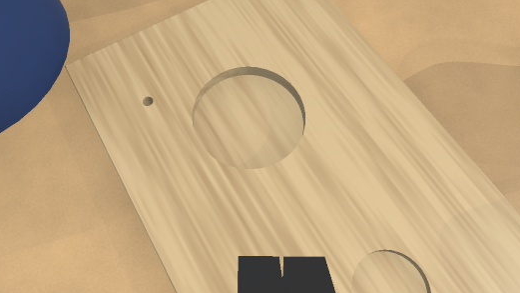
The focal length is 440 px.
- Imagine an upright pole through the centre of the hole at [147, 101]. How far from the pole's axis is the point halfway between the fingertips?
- 9.1 centimeters
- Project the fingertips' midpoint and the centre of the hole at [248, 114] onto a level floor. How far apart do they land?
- 7.1 centimeters
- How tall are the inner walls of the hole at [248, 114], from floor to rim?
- 0.7 centimeters
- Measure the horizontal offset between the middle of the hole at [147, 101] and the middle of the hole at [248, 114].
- 4.4 centimeters
